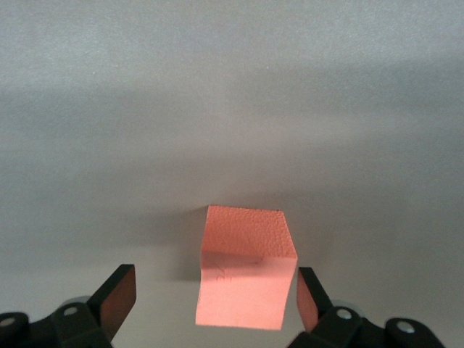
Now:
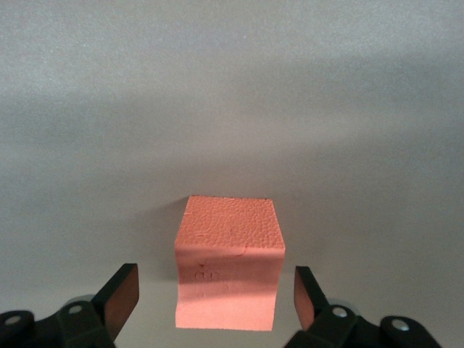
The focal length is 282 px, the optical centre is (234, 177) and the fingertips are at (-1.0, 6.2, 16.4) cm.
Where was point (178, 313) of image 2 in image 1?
[198, 311]
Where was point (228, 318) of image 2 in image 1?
[242, 317]
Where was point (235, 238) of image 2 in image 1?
[253, 247]
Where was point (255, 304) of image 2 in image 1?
[267, 305]
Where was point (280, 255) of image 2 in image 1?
[293, 264]
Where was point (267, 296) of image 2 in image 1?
[278, 299]
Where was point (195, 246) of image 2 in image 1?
[218, 253]
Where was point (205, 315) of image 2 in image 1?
[222, 314]
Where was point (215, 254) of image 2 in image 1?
[235, 261]
